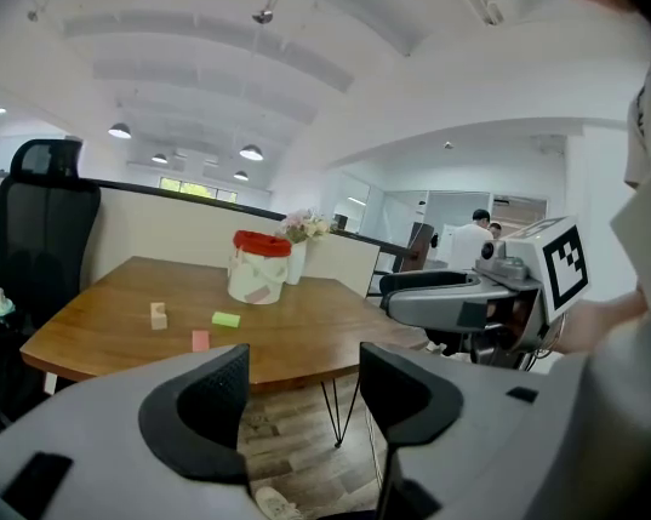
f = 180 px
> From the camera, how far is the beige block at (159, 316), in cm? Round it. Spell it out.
Twenty-seven centimetres
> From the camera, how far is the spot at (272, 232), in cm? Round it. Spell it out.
Eighty centimetres
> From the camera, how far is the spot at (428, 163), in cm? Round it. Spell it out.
Three hundred thirty centimetres
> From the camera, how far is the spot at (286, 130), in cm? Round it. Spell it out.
Three hundred ninety-three centimetres
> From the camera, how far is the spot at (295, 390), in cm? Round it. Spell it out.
One hundred one centimetres
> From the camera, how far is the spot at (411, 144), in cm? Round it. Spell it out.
One hundred eighty-one centimetres
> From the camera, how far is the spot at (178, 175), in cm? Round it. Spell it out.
Four hundred thirty centimetres
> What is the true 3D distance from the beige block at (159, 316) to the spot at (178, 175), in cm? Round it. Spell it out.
Six hundred forty centimetres
